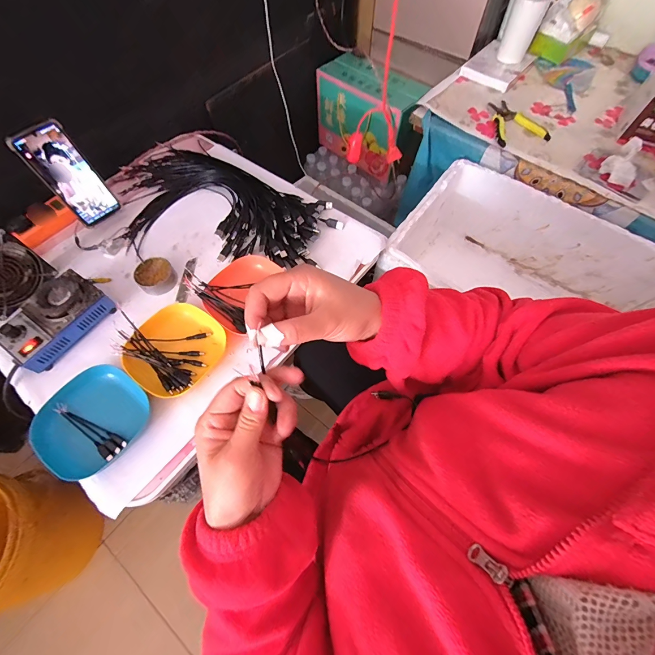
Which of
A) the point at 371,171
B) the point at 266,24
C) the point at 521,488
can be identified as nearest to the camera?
the point at 521,488

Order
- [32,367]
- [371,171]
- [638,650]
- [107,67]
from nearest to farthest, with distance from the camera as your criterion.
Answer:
[638,650]
[32,367]
[107,67]
[371,171]

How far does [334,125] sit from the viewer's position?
1071 millimetres

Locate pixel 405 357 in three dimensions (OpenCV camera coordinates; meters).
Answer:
(0.073, 0.028, 0.298)

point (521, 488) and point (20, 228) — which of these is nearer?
point (521, 488)

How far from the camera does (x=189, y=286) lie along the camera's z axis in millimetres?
523

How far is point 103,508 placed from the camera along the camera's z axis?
41.8 cm

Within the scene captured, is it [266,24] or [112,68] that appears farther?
[266,24]

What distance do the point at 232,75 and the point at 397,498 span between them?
3.190ft

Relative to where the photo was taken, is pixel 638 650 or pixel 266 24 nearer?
pixel 638 650

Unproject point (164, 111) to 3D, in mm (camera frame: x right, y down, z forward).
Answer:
(-389, -516, 759)

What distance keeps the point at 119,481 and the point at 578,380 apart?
1.748 feet

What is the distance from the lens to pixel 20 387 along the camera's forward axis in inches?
19.51

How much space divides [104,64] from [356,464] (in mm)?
903

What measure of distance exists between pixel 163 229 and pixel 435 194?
56.7 centimetres

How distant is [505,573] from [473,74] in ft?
3.355

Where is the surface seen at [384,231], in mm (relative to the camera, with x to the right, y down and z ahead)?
(180, -301, 997)

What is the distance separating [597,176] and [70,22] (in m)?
1.061

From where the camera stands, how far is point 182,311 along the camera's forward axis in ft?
1.722

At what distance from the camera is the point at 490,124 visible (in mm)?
734

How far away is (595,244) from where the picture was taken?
0.674 m

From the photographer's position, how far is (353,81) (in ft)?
3.154

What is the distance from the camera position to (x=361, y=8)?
95.2 cm
